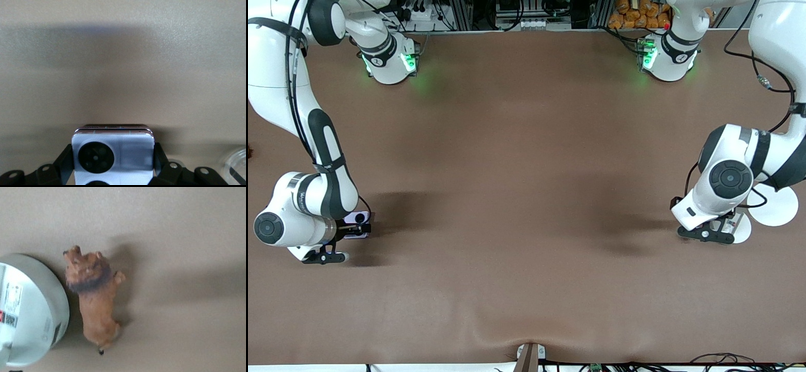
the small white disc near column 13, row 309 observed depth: 30.5 cm.
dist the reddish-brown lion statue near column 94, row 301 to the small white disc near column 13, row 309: 11.6 cm.
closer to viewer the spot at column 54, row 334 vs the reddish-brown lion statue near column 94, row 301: The reddish-brown lion statue near column 94, row 301.
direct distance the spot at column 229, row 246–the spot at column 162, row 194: 7.4 cm.
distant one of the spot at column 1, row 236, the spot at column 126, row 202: The spot at column 1, row 236.
